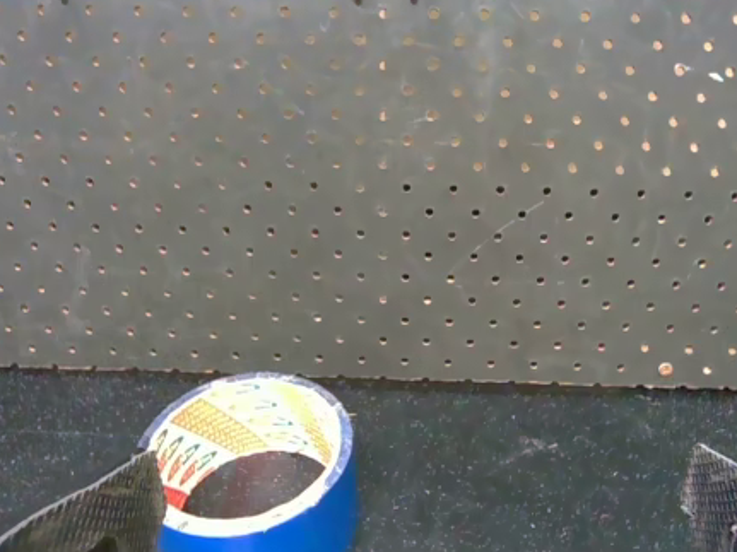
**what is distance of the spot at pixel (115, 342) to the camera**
14.3 inches

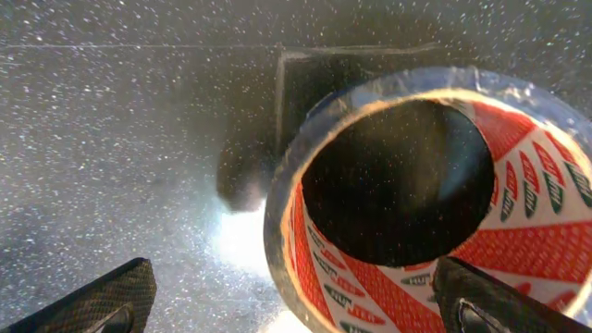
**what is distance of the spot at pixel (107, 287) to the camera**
2.9 inches

